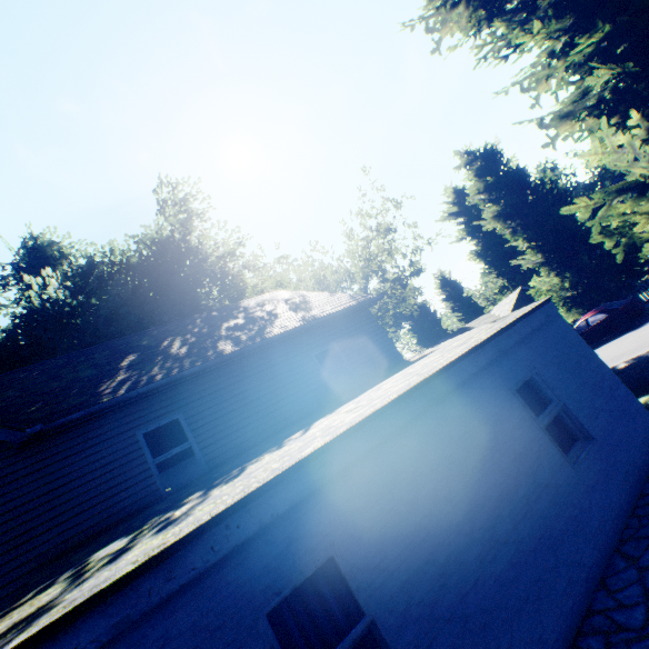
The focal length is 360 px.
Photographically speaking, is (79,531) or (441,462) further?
(79,531)

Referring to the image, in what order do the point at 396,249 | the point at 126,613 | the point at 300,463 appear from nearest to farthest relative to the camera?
the point at 126,613 → the point at 300,463 → the point at 396,249

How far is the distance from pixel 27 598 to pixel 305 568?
11.0ft

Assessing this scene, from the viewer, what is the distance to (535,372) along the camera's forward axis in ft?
21.7

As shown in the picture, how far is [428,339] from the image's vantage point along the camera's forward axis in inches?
2016

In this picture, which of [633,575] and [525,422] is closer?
[633,575]

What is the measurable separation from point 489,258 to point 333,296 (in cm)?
4199

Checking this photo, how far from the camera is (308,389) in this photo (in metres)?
10.3

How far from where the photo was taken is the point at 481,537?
4504 millimetres

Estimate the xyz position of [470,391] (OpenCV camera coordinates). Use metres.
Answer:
(2.38, 1.09, 5.75)

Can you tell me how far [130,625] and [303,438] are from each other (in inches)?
116

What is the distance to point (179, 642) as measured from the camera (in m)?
3.05

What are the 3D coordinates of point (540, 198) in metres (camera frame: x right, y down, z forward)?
(14.61, -8.51, 23.73)

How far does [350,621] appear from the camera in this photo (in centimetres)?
385

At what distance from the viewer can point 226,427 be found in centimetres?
899

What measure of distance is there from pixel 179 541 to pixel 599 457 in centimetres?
662

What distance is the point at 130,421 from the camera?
27.2ft

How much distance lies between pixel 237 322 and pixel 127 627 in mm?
10578

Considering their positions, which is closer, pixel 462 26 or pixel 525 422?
pixel 525 422

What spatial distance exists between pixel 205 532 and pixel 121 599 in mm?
761

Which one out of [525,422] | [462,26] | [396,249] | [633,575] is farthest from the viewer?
[396,249]

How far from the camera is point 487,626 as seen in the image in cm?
398

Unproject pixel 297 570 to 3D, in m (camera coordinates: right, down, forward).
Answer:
(-0.27, 2.49, 3.62)
